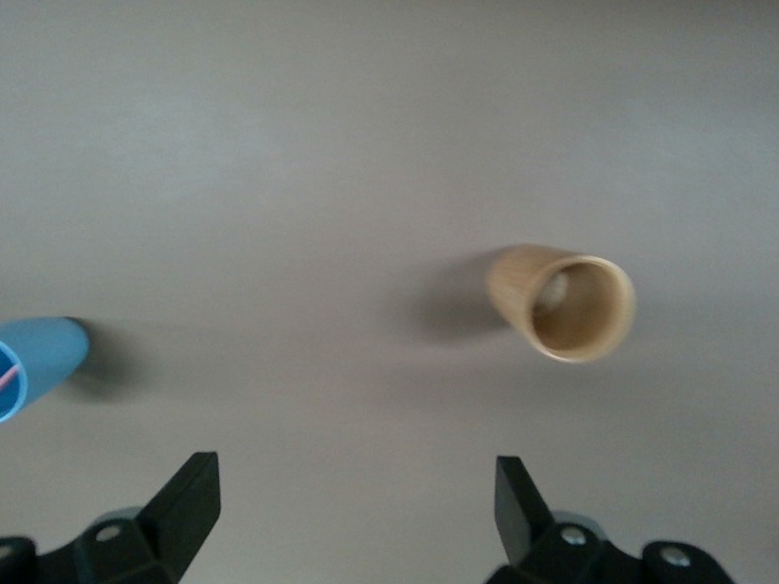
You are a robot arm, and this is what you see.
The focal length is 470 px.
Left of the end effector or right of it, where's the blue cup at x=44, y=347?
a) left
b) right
a)
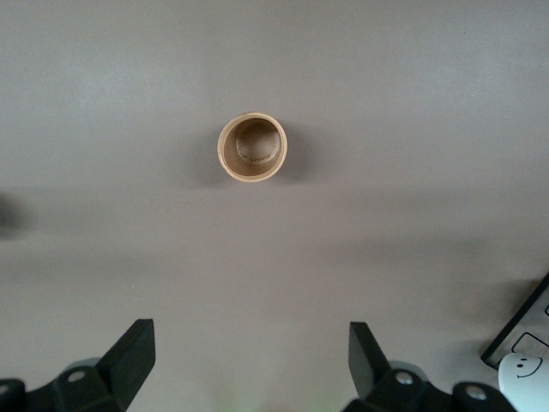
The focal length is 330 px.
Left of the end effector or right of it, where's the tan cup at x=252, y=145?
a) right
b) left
b)
